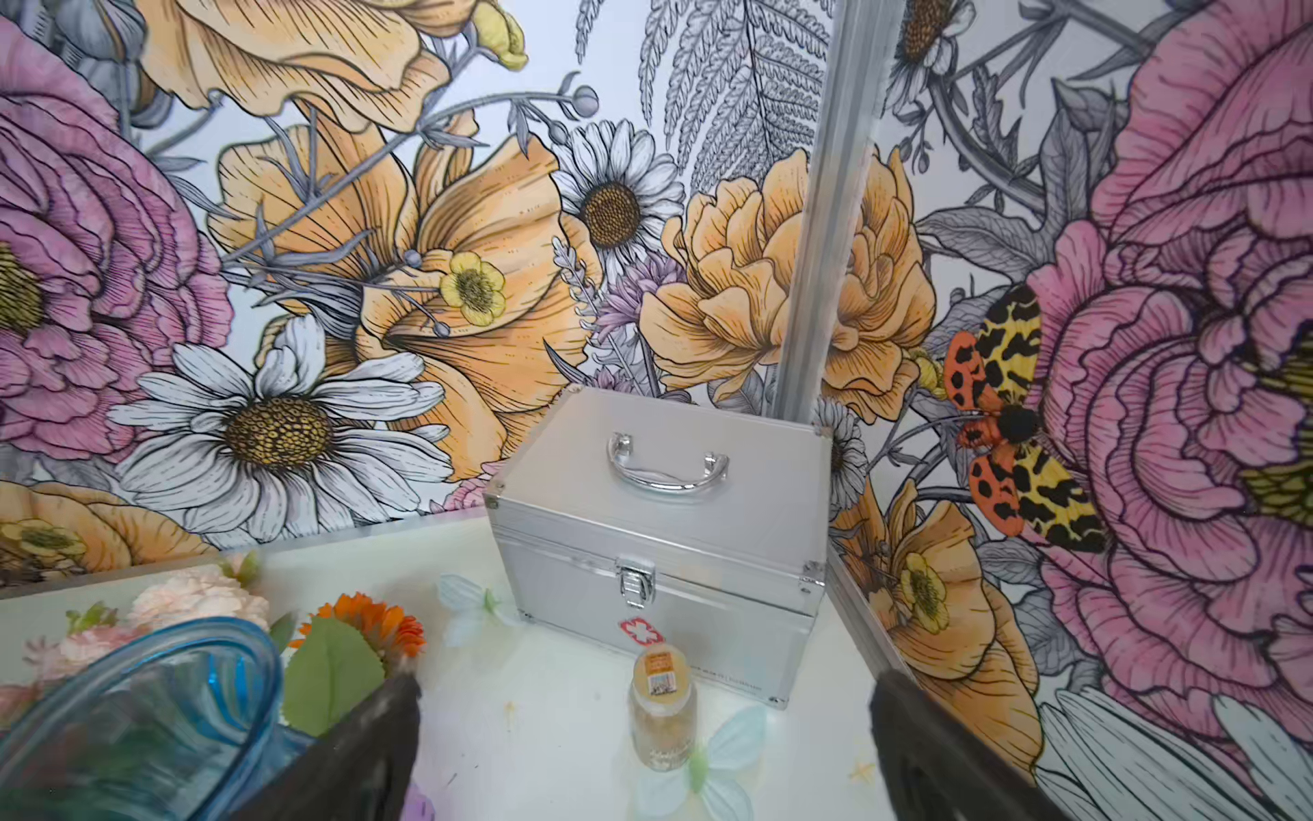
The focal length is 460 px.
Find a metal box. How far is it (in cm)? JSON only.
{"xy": [658, 508], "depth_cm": 33.5}
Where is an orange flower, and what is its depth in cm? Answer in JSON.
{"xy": [394, 631], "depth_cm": 38.8}
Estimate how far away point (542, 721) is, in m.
0.375
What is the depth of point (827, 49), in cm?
39.8
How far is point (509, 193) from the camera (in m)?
0.407
